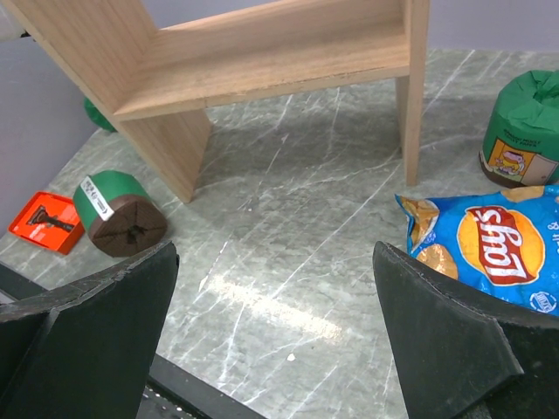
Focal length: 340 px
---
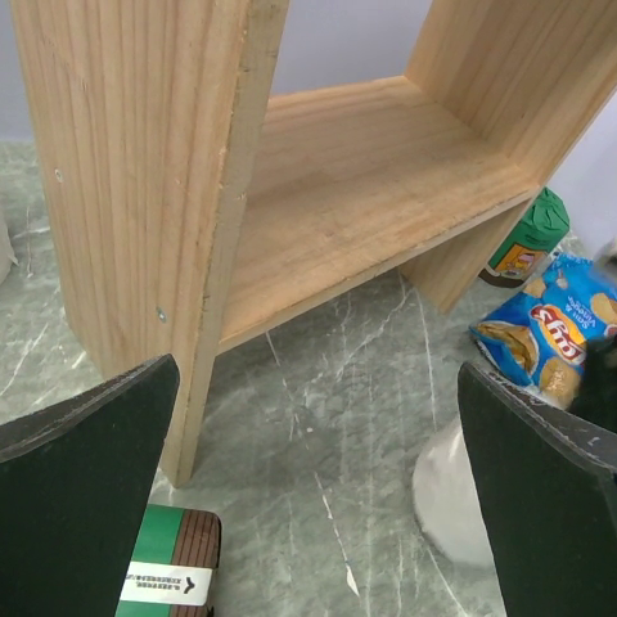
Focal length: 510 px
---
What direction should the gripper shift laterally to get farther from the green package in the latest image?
right

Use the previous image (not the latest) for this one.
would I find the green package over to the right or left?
right

